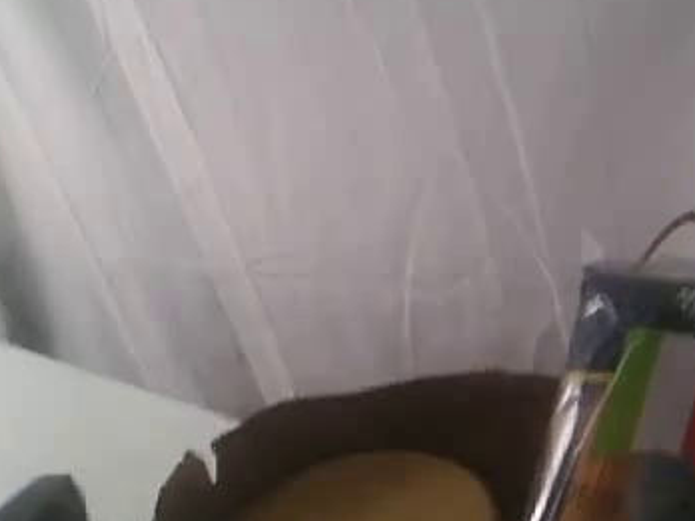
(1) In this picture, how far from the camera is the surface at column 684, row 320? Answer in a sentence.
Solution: The surface at column 684, row 320 has a depth from the camera of 0.251 meters.
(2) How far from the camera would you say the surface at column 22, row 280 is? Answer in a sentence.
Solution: The depth of the surface at column 22, row 280 is 1.165 meters.
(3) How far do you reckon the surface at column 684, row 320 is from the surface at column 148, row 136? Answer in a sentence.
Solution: The distance from the surface at column 684, row 320 to the surface at column 148, row 136 is 0.643 meters.
